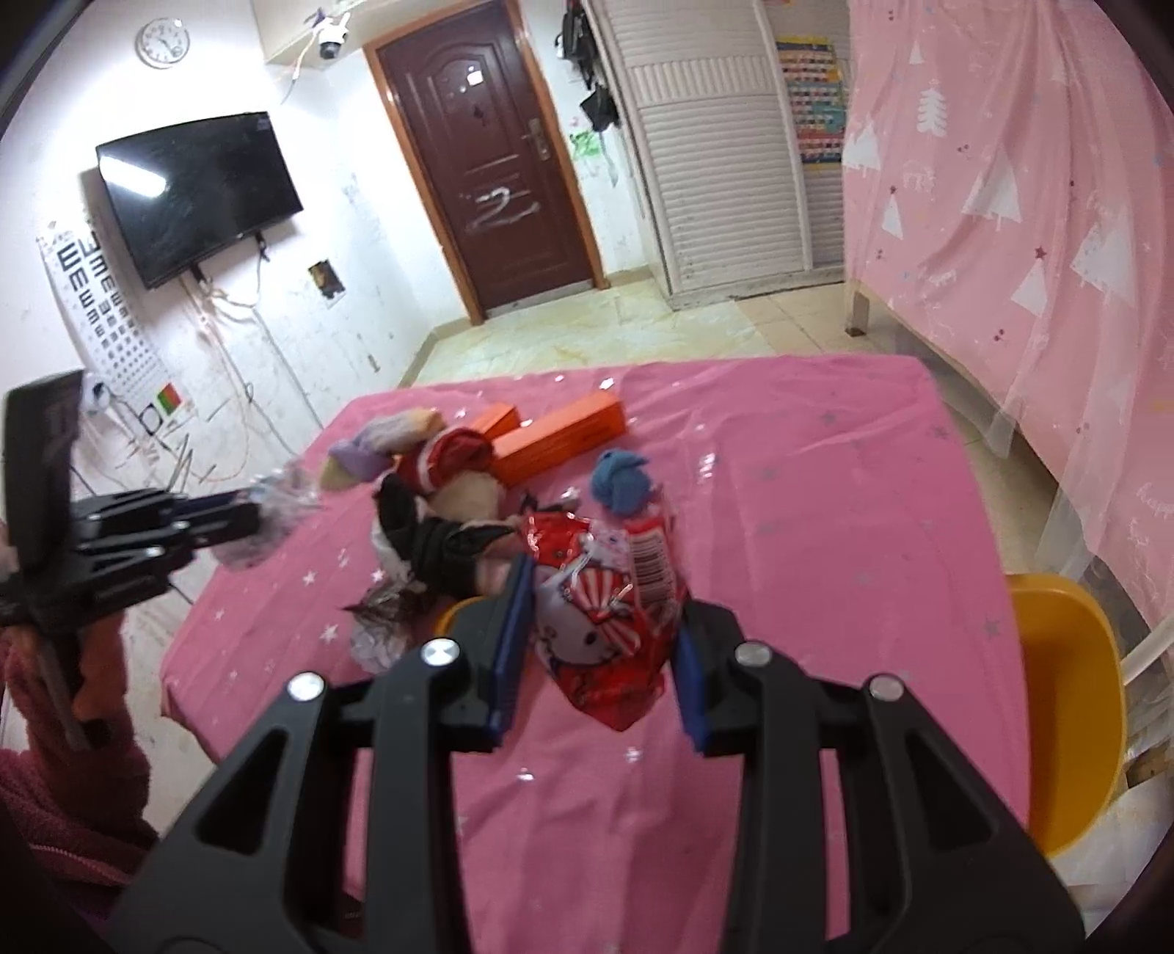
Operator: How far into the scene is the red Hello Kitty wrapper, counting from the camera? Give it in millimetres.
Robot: 104 millimetres
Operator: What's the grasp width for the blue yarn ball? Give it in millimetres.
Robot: 34 millimetres
